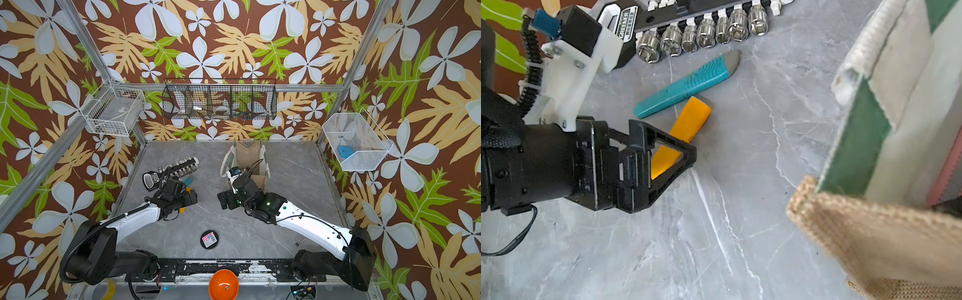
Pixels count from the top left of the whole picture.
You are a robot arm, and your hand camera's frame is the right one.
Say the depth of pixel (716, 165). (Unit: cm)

36.7 cm

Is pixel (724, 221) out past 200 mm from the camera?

Yes

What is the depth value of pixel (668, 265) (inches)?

13.3 in

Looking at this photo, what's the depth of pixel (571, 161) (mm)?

258 mm

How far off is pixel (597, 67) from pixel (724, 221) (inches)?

7.1 in

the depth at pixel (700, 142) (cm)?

38.8 cm

